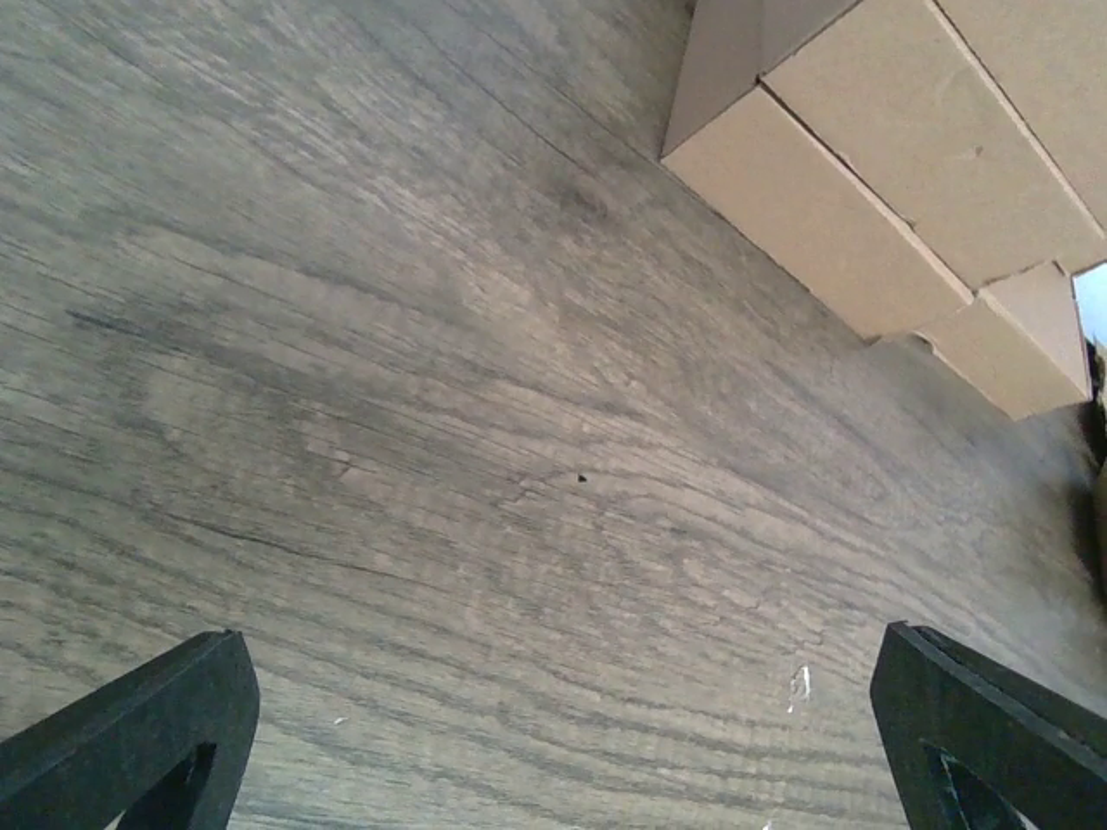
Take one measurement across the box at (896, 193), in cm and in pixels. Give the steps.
Real size ≈ 13.5 cm
Endpoints: (813, 291), (994, 80)
Size in the image = √((994 - 813)² + (291 - 80)²) = 278 px
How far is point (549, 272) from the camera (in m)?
0.268
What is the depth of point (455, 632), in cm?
20.5
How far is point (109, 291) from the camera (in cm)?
17.3
